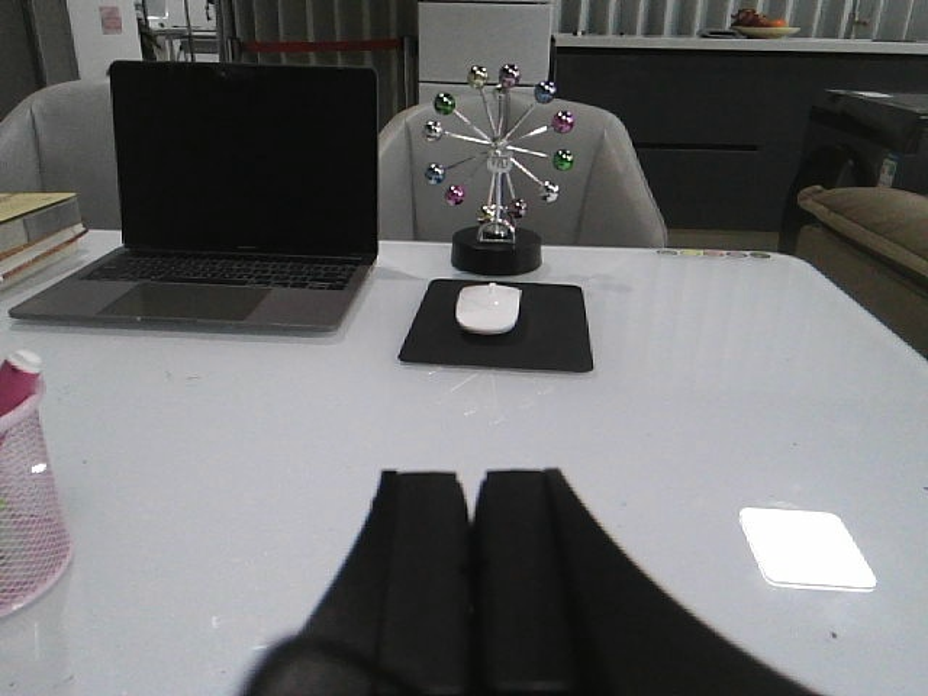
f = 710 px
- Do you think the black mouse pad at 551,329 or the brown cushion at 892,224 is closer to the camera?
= black mouse pad
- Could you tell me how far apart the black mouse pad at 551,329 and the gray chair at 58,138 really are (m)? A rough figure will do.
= 0.95
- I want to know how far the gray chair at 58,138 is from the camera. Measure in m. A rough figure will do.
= 1.17
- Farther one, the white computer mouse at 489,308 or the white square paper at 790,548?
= white computer mouse
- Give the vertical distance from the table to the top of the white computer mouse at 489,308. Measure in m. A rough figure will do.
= 0.03
